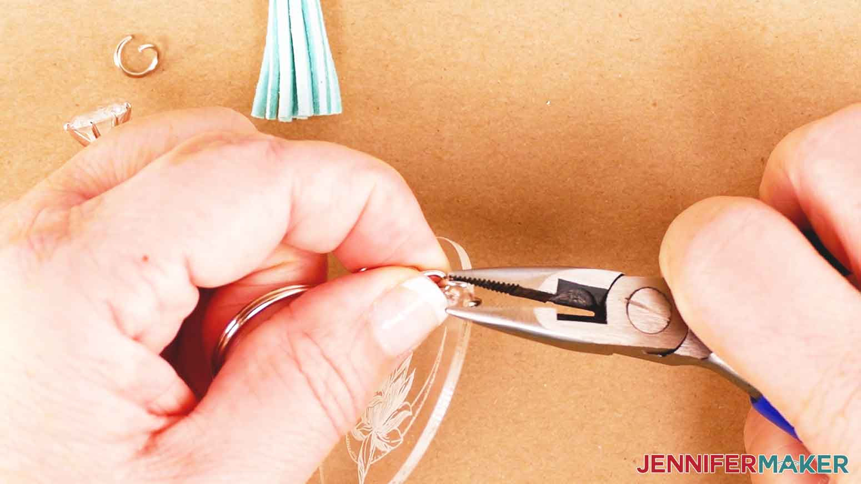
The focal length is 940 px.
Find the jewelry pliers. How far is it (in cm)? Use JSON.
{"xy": [599, 319], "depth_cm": 17.0}
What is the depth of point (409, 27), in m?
0.22
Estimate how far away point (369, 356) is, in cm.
17.0
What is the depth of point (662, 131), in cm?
21.5
